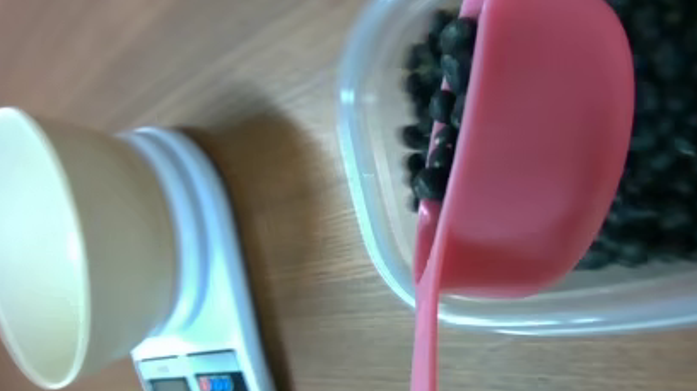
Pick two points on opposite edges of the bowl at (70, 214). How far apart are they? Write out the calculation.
Actual span ≈ 13.8 cm
Edges: (45, 119), (102, 365)
Span in pixels = √((102 - 45)² + (365 - 119)²) = 253 px
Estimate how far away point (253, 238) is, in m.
0.358
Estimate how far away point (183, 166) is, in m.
0.348
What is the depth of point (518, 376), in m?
0.254
